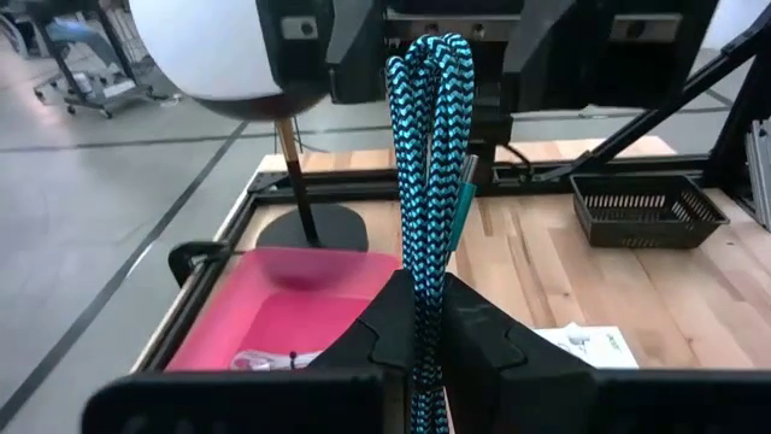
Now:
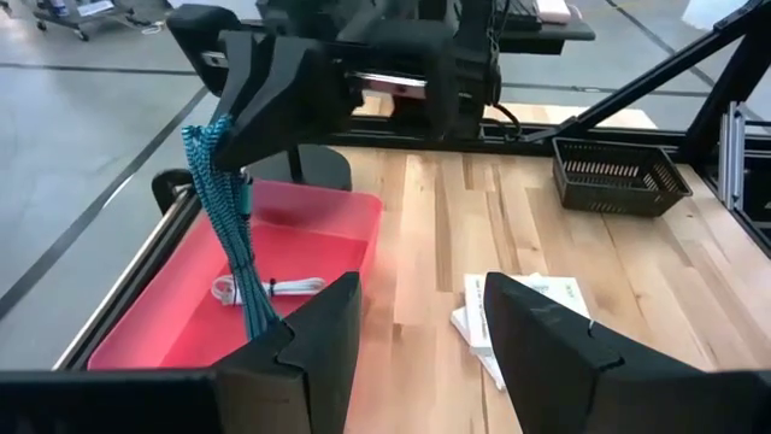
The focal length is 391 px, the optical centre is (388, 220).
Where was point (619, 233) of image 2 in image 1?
[656, 269]
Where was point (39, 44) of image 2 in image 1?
[68, 126]
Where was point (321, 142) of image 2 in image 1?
[333, 200]
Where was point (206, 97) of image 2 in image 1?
[222, 159]
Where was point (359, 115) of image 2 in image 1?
[370, 169]
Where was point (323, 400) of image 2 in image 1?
on the gripper
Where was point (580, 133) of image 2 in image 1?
[597, 166]
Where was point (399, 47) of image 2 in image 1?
moved
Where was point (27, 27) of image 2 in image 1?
[58, 111]
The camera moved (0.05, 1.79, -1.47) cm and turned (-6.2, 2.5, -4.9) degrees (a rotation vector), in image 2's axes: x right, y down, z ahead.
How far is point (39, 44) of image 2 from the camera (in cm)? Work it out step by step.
In image 1: (68, 126)
Lens distortion: small
With the camera's turn undone = (68, 126) rotated by (6.2, -2.5, 4.9) degrees = (37, 45)
Parallax in x = 37 − 39 = -2 px, too small to triangulate
Depth ≈ 326.7 cm
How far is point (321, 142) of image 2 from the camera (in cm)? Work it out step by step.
In image 1: (333, 200)
Lens distortion: small
With the camera's turn undone = (333, 200) rotated by (6.2, -2.5, 4.9) degrees = (318, 151)
Parallax in y = 151 − 142 = 9 px, too small to triangulate
Depth ≈ 64.1 cm
